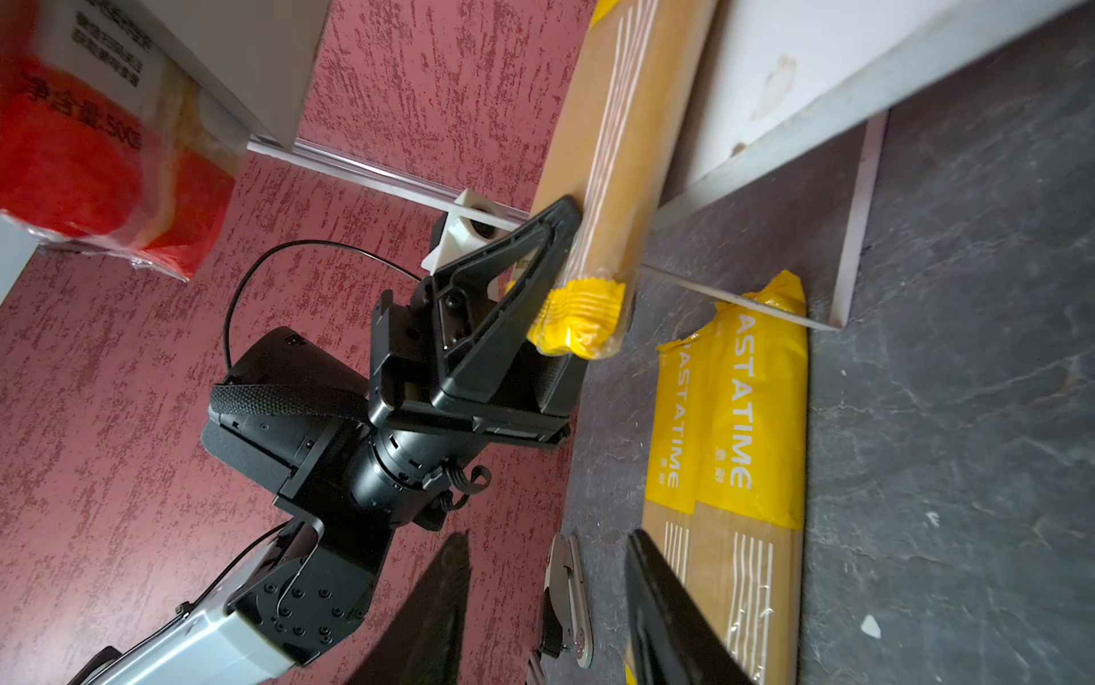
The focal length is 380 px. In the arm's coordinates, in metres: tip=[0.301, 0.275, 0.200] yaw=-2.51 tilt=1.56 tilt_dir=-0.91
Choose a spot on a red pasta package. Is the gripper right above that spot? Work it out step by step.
Red pasta package: at (123, 148)
Spot straight below the gripper: right of the picture
Error right in the picture ≈ 0.043 m, ignoring height (the point only appears left of the landing spot because of the viewpoint)
Error up in the picture ≈ 0.066 m
Picture right, in the arm's axes = (cos(yaw), sin(yaw)) = (cos(-2.51), sin(-2.51)) = (-0.807, -0.590)
Picture up, in the arm's axes = (-sin(yaw), cos(yaw)) = (0.590, -0.807)
Move = error right × picture right + error up × picture up = 0.043 × (-0.807, -0.590) + 0.066 × (0.590, -0.807) = (0.004, -0.079) m
Target = tip + move = (0.301, 0.275) + (0.004, -0.079) = (0.305, 0.196) m
Length of the move = √(0.004² + (-0.079)²) = 0.079 m
Lined up (within 0.02 m)? 0.079 ≥ 0.02, so no
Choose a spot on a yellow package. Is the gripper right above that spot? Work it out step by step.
Yellow package: at (724, 507)
Spot straight below the gripper: right of the picture
Error right in the picture ≈ -0.092 m
Error up in the picture ≈ 0.120 m
Picture right, in the arm's axes = (cos(yaw), sin(yaw)) = (cos(-2.51), sin(-2.51)) = (-0.807, -0.590)
Picture up, in the arm's axes = (-sin(yaw), cos(yaw)) = (0.590, -0.807)
Move = error right × picture right + error up × picture up = -0.092 × (-0.807, -0.590) + 0.120 × (0.590, -0.807) = (0.145, -0.043) m
Target = tip + move = (0.301, 0.275) + (0.145, -0.043) = (0.446, 0.232) m
Length of the move = √(0.145² + (-0.043)²) = 0.151 m
Lined up (within 0.02 m)? 0.151 ≥ 0.02, so no
